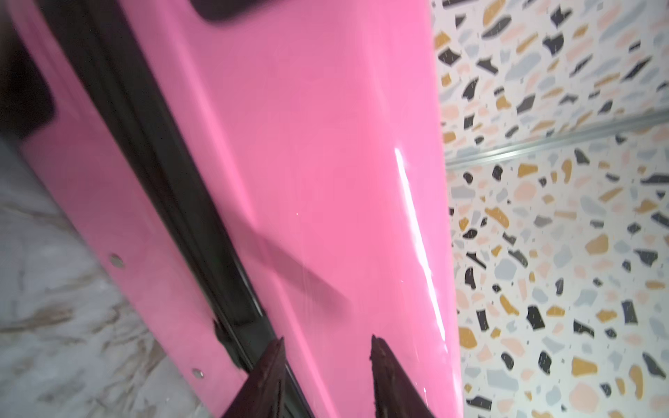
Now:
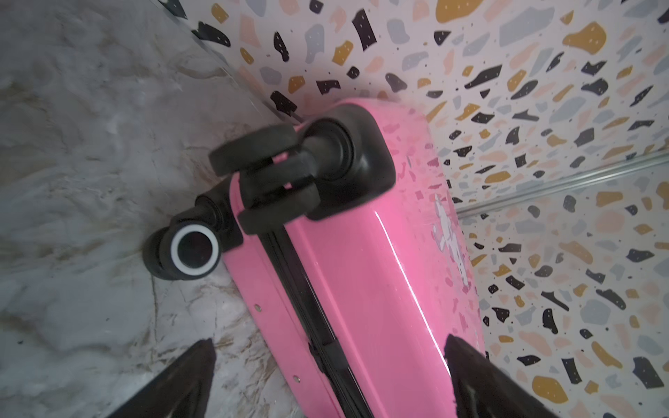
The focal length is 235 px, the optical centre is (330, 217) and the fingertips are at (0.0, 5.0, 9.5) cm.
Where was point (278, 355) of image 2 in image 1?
[165, 340]
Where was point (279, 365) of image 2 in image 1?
[169, 353]
